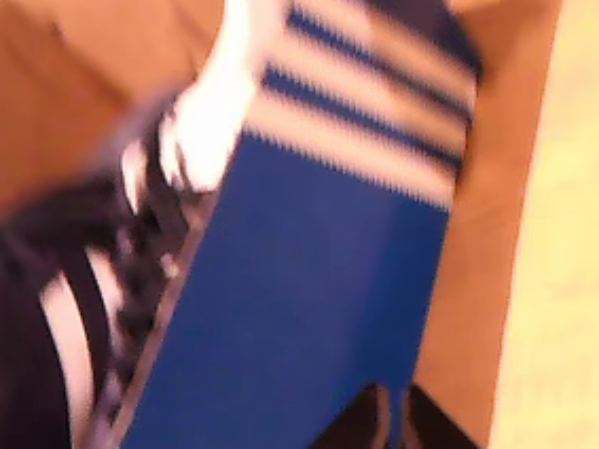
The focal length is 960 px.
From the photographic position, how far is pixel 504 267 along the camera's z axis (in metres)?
0.33

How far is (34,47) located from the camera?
0.45m

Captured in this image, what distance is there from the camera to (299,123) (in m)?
0.29

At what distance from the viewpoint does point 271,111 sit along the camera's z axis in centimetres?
28.0

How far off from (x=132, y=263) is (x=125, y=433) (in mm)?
90

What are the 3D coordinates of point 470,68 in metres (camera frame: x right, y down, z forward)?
(0.070, -0.064, 0.388)

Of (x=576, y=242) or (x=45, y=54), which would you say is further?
(x=45, y=54)

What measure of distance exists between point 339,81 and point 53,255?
11.6cm

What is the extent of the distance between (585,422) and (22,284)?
0.613 ft

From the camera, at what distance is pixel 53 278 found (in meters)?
0.34

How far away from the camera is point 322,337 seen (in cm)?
28.7

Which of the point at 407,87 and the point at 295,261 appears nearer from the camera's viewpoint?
the point at 295,261

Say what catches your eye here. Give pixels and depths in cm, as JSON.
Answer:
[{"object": "shoebox", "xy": [301, 291], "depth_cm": 28.2}]

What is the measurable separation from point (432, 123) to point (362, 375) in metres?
0.10

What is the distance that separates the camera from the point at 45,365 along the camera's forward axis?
32.7 centimetres

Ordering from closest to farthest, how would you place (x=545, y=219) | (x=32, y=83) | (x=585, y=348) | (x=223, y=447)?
(x=223, y=447) → (x=585, y=348) → (x=545, y=219) → (x=32, y=83)

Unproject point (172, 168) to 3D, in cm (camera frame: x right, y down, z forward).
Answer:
(-3.9, -1.7, 30.0)

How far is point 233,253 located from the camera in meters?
0.26
